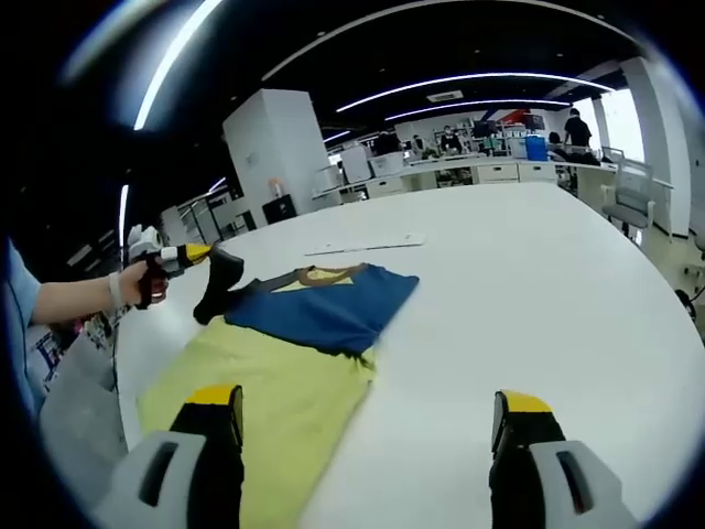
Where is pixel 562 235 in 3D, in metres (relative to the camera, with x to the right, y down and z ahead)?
(0.352, -0.085, 0.298)

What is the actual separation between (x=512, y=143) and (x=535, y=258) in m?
2.648

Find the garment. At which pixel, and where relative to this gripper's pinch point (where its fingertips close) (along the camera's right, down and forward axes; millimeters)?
(325, 309), offset (-63, -21, 169)

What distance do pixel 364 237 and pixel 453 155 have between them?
524.2 cm

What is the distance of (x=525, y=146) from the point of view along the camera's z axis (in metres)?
1.637

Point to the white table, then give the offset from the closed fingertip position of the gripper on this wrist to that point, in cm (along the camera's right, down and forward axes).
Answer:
(529,298), offset (17.0, -3.8, 8.3)

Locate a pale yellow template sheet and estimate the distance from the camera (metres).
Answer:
(275,408), 0.179 metres

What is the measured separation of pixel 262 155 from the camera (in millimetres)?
2486

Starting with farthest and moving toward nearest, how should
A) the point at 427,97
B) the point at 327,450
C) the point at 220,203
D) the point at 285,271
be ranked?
1. the point at 220,203
2. the point at 427,97
3. the point at 285,271
4. the point at 327,450

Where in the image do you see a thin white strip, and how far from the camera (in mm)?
(364, 247), 485 mm

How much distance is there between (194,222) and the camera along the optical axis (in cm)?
478.2

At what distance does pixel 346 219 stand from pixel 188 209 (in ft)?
20.326

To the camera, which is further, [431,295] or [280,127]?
[280,127]

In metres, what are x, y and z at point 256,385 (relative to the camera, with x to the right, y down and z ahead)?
(-0.116, 0.109, 0.210)

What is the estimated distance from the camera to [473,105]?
14.264 ft

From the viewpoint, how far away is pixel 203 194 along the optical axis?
4.709 meters

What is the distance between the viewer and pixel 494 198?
1.918ft

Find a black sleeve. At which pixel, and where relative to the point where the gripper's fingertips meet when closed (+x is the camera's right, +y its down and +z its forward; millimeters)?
(218, 289), offset (-285, -43, 245)

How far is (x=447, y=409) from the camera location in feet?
0.471

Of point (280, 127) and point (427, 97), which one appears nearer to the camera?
point (280, 127)

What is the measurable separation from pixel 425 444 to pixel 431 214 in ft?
1.838

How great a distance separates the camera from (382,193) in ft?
7.397
